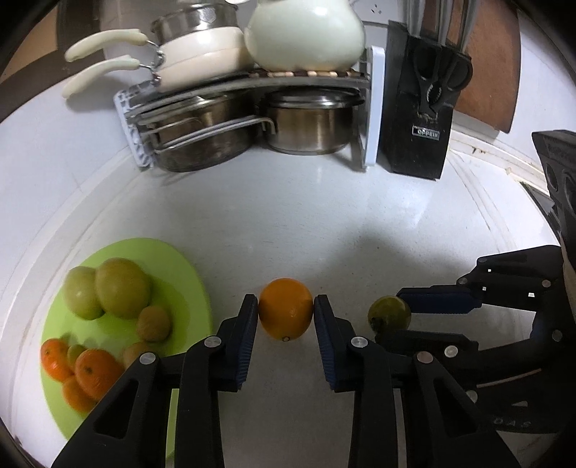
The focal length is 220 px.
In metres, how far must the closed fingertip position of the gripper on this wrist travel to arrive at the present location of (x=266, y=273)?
0.057

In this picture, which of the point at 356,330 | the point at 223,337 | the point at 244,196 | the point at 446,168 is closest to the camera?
the point at 223,337

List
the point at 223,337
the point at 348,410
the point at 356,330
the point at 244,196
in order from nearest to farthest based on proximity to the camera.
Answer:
the point at 223,337 < the point at 348,410 < the point at 356,330 < the point at 244,196

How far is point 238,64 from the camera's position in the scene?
0.786 ft

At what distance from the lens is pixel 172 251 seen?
178mm

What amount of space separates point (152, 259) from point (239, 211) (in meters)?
0.109

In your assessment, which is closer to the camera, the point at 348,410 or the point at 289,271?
the point at 348,410

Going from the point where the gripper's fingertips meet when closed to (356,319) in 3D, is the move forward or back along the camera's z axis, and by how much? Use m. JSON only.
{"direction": "forward", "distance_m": 0.019}

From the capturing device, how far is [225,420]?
10.5 cm

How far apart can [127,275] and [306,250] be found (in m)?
0.153

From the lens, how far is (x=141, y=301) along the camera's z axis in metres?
0.143

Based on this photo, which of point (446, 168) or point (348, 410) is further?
point (446, 168)

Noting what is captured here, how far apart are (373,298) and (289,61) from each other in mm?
263

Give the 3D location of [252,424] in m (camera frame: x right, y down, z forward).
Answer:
(-0.021, 0.114, 0.104)

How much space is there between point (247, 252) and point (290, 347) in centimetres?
9.5

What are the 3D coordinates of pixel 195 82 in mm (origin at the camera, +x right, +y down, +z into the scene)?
(-128, -229, 233)

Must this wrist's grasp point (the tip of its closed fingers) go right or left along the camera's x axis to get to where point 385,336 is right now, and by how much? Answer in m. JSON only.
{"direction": "right", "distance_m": 0.057}

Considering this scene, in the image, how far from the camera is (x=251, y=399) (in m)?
0.116

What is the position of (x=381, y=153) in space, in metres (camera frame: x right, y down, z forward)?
(0.158, -0.148, 0.319)

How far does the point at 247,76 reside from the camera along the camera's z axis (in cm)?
23.7

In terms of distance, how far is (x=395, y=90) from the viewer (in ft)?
0.688

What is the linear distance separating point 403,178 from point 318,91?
0.173 m

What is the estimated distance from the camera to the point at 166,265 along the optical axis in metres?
0.173

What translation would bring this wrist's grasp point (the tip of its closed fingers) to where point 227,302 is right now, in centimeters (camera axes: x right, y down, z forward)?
(-4.6, 1.2, 3.6)

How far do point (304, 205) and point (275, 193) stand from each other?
0.042 metres

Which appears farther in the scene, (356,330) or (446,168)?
(446,168)

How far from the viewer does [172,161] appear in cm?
30.3
